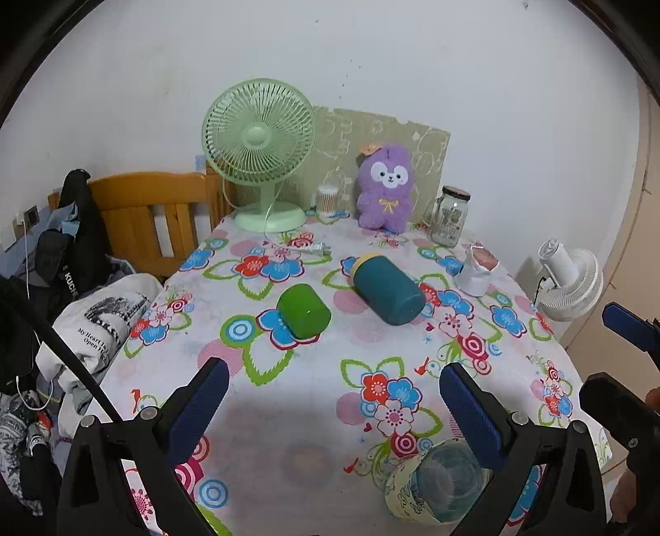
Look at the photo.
Query: Which is further off, the green desk fan or the teal cup at x=387, y=288? Use a full sentence.
Result: Out of the green desk fan and the teal cup at x=387, y=288, the one further from the camera is the green desk fan.
Query: Before the grasp: does the green cup at x=304, y=311 fit within a 8 centimeters grip aperture? Answer yes or no.
Result: yes
Query: Figure out whether the white paper-wrapped cup at x=479, y=273 or the green cup at x=304, y=311 is nearer the camera. Use a full sentence.
Result: Of the green cup at x=304, y=311 and the white paper-wrapped cup at x=479, y=273, the lower depth value goes to the green cup.
Query: What's the z-distance of the small swab pot from the camera, in cm? A rough figure will do. Use a full sentence.
Result: From the viewpoint of this photo, the small swab pot is 62 centimeters away.
Query: The purple plush and the floral table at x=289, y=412: which one is nearer to the camera? Use a full sentence.
Result: The nearer to the camera, of the purple plush and the floral table, is the floral table.
